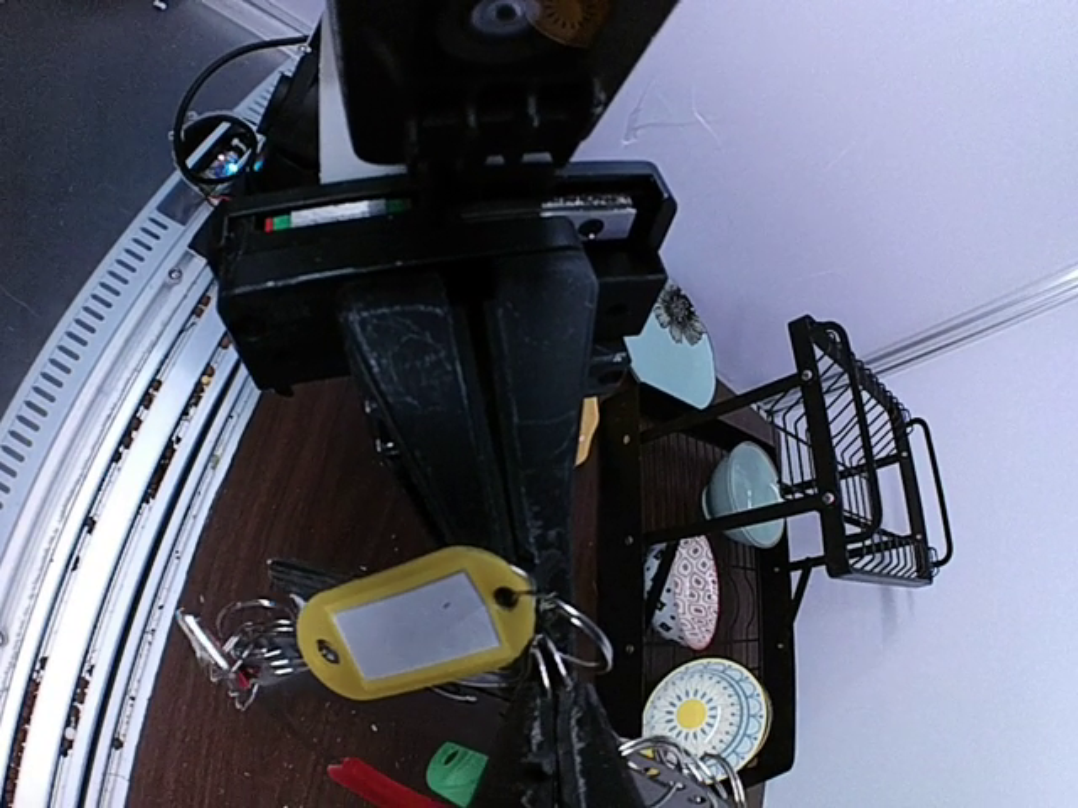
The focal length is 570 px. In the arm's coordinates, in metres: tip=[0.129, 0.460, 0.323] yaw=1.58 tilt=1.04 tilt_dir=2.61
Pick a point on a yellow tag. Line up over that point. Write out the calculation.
Yellow tag: at (447, 615)
Spot straight below the gripper: (237, 643)
Gap right in the picture ≈ -0.022 m, ignoring height (the point only appears right of the landing spot because of the viewpoint)
Gap up in the picture ≈ 0.016 m
Picture right, in the arm's axes = (cos(yaw), sin(yaw)) = (cos(1.58), sin(1.58)) = (-0.009, 1.000)
Picture up, in the arm's axes = (-sin(yaw), cos(yaw)) = (-1.000, -0.009)
Move = gap right * picture right + gap up * picture up = -0.022 * (-0.009, 1.000) + 0.016 * (-1.000, -0.009) = (-0.016, -0.022) m
New position = tip + move = (0.129, 0.460) + (-0.016, -0.022) = (0.113, 0.438) m
Distance to move = sqrt((-0.016)^2 + (-0.022)^2) = 0.027 m
Lined up already (within 0.02 m)? 0.027 >= 0.02, so no
